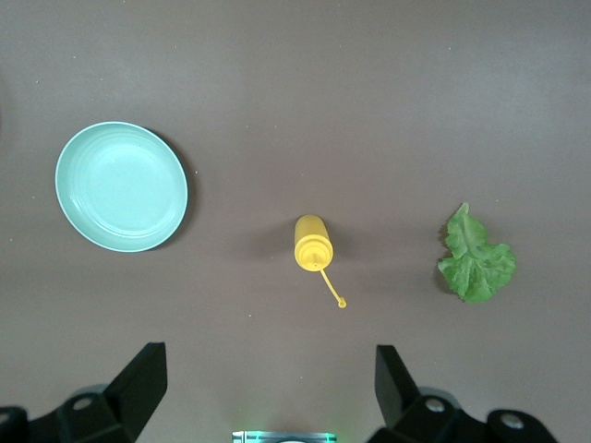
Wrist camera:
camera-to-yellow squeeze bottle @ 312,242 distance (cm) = 43.5
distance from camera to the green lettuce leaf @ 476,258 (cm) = 57.4
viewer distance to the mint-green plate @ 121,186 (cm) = 55.5
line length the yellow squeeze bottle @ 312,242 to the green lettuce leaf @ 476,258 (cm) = 30.5
